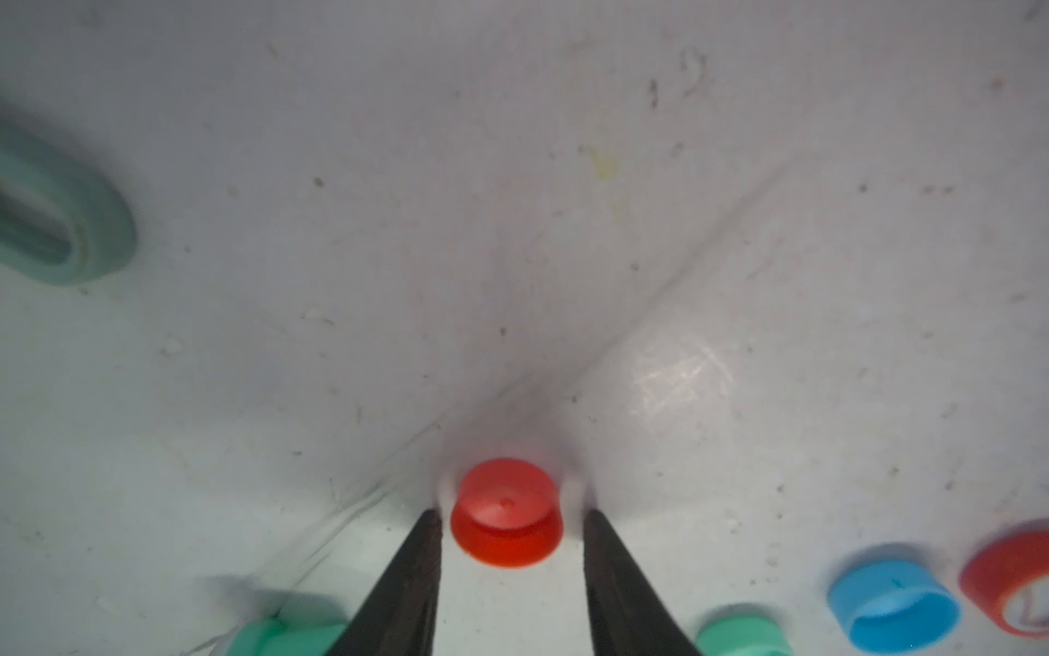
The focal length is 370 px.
Any idea how wide the red cap at pixel <508, 527> is?
A. 27 mm
B. 48 mm

A. 27 mm

